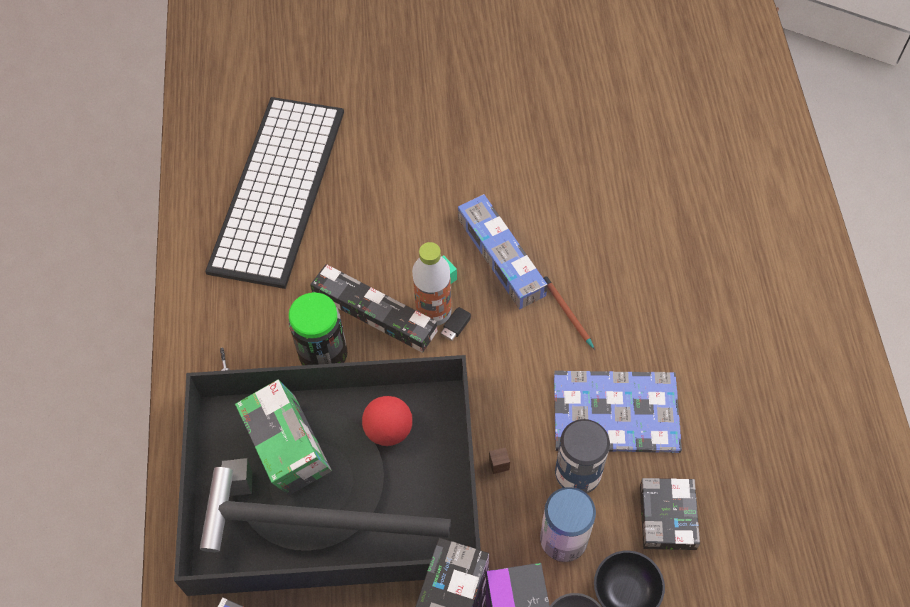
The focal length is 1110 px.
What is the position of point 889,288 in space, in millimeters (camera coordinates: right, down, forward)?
(1057, -35, 2710)

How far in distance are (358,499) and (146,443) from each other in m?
1.135

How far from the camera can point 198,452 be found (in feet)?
5.286

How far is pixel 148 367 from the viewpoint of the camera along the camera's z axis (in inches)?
103.84

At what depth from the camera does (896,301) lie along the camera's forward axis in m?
2.693

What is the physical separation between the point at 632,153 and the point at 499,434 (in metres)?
0.556

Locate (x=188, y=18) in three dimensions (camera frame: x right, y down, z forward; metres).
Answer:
(-0.484, -0.518, 2.028)

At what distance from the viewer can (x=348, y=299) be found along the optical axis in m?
1.696

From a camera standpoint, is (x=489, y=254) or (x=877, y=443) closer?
(x=877, y=443)

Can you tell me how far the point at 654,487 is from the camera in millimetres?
1547

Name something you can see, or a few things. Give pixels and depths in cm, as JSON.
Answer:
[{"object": "book", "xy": [621, 407], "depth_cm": 162.6}, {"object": "block", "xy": [499, 460], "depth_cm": 156.6}]

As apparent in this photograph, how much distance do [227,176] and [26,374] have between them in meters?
1.074

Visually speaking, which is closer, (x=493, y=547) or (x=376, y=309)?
(x=493, y=547)

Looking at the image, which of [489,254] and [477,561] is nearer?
[477,561]

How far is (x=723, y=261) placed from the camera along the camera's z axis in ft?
5.769

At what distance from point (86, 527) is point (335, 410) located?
3.546 ft

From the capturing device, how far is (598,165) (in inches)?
72.94

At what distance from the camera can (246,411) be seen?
154.1 centimetres
